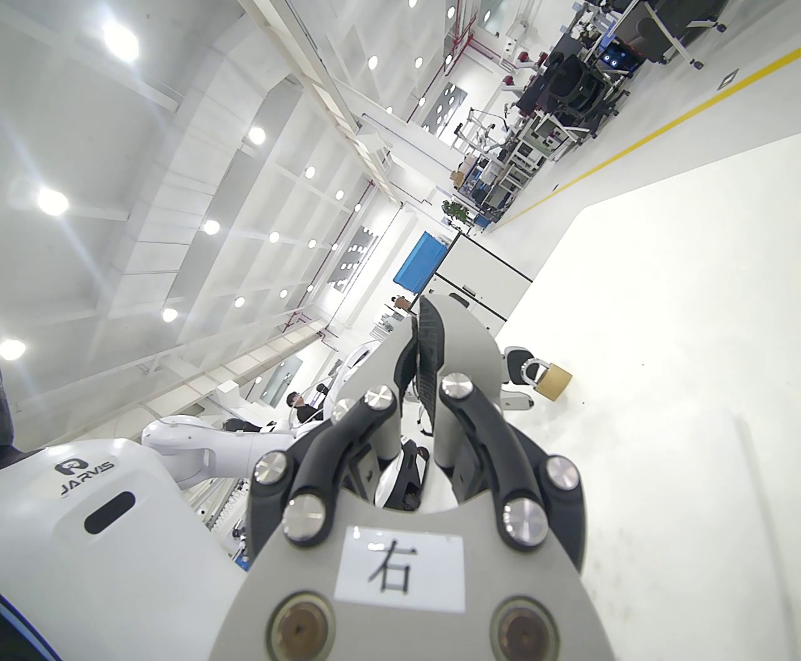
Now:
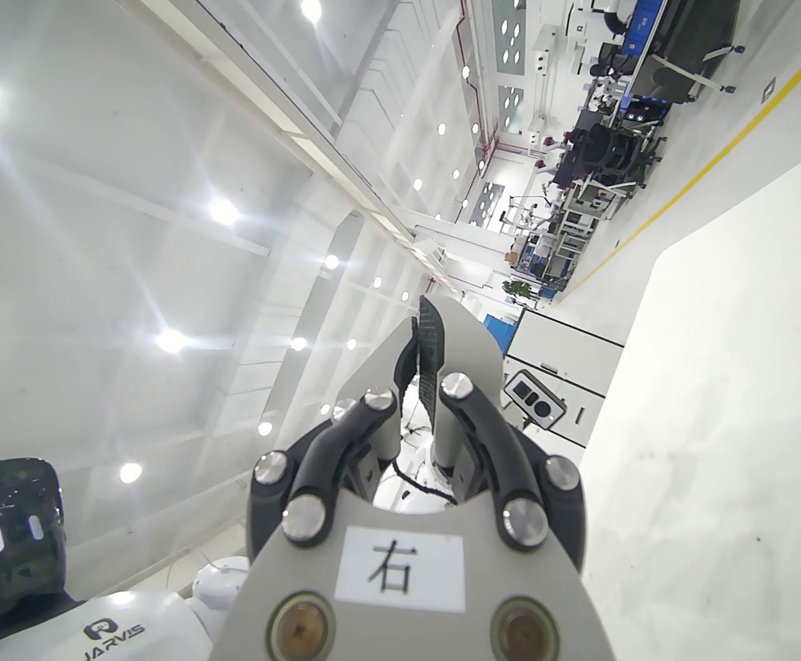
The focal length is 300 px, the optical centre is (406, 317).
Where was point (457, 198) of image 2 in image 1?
[414, 92]
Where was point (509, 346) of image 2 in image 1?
[438, 266]
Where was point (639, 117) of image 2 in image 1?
[613, 62]
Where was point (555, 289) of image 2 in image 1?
[490, 219]
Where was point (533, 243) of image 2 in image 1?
[481, 166]
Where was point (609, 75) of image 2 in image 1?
[600, 6]
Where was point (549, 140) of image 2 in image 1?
[524, 56]
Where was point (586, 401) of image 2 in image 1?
[492, 322]
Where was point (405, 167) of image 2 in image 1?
[361, 36]
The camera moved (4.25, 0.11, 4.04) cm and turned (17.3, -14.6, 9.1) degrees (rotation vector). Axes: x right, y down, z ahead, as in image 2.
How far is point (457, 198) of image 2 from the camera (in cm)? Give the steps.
Same point in image 1: (414, 92)
Lens distortion: small
Corrected for the turn = (414, 92) rotated by (-17.3, 14.6, -9.1) degrees = (460, 203)
Shift in y = 203 - 198 = 5 px, too small to triangulate
Depth by eye ≈ 659.3 cm
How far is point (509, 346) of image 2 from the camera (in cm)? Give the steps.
Same point in image 1: (438, 266)
Lens distortion: small
Corrected for the turn = (438, 266) rotated by (-17.3, 14.6, -9.1) degrees = (517, 346)
Shift in x = 517 - 509 = 8 px, too small to triangulate
Depth by eye ≈ 232.0 cm
